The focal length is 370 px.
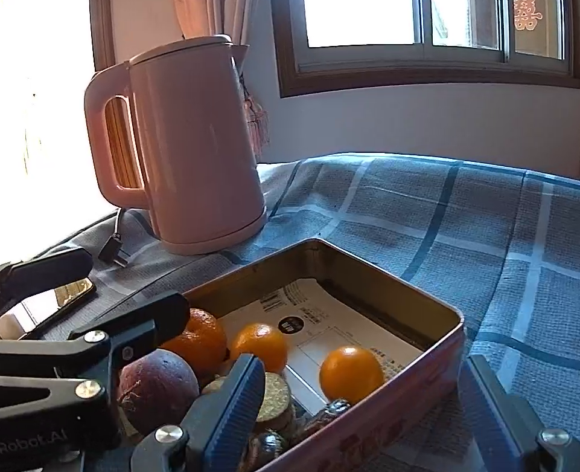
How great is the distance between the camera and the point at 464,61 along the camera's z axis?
1.333m

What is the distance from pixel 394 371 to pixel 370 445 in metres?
0.064

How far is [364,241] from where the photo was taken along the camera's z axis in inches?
14.06

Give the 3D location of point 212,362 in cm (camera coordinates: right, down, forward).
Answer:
(-5.1, 7.8, 22.0)

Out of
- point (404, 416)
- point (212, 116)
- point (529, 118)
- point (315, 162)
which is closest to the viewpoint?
point (404, 416)

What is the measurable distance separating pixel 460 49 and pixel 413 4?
0.290m

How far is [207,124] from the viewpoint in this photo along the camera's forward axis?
0.371 metres

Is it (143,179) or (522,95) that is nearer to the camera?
(143,179)

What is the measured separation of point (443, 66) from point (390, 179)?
117.4cm

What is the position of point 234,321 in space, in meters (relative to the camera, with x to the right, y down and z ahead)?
(-0.042, 0.062, 0.268)

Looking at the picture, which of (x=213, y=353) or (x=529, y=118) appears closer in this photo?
(x=213, y=353)

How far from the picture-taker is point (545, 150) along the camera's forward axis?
1600 mm

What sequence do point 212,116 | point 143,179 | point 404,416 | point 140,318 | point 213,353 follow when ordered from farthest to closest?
1. point 143,179
2. point 212,116
3. point 213,353
4. point 404,416
5. point 140,318

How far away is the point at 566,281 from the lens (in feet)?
0.784

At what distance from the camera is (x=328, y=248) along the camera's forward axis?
0.911 feet

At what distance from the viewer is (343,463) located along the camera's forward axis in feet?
0.474

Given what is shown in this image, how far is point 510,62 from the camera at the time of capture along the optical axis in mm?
1410

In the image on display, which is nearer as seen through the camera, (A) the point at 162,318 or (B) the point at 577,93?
(A) the point at 162,318

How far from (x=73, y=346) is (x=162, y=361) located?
0.089m

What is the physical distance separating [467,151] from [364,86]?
0.580 m

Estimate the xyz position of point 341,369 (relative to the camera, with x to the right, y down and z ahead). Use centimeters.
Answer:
(2.6, 7.0, 18.5)

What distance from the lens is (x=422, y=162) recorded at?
0.394 metres

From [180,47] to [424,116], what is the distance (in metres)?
1.187
